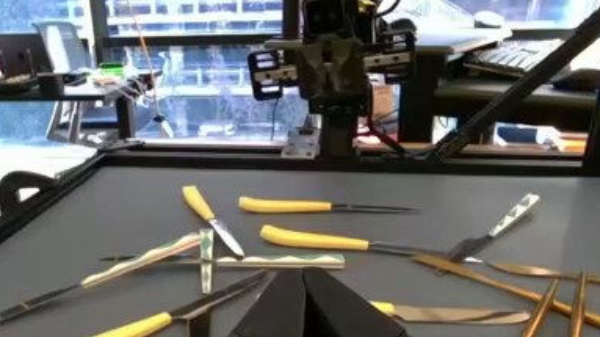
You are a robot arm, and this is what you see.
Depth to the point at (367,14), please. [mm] 639
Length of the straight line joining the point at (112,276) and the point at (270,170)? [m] 0.350
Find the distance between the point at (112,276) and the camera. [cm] 44.3
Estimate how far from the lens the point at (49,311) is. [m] 0.393
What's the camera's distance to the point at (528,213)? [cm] 61.3
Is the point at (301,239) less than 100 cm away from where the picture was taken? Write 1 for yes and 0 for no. 1
